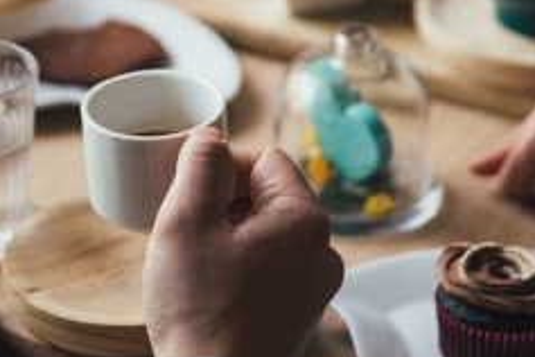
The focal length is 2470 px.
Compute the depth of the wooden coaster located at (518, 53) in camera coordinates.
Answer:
1.362 m
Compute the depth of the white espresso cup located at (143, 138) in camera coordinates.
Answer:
1.134 m
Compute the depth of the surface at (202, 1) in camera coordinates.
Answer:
1.457 m
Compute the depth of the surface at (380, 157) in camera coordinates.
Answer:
1.268 m
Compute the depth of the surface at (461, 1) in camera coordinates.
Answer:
1.433 m
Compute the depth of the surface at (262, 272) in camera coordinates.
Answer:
1.060 m
